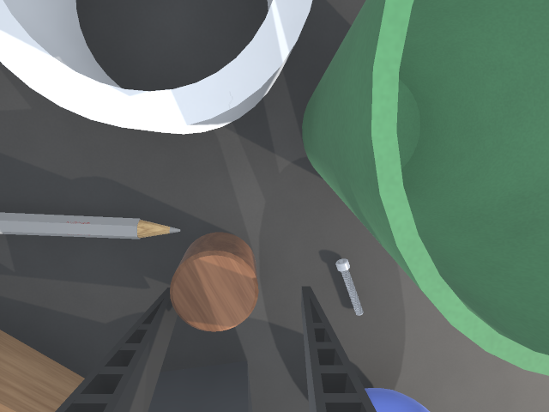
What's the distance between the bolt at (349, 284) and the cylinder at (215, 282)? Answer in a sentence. A straight line from the bolt at (349, 284) to the cylinder at (215, 282) would be 0.068 m long.
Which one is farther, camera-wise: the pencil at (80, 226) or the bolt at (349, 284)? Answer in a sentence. Between the pencil at (80, 226) and the bolt at (349, 284), the one lying at greater depth is the bolt.
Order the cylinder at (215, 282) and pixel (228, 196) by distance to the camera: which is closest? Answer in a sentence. Between the cylinder at (215, 282) and pixel (228, 196), the one closer to the camera is the cylinder at (215, 282).
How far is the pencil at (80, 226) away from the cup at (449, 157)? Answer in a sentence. The pencil at (80, 226) and the cup at (449, 157) are 0.153 m apart.
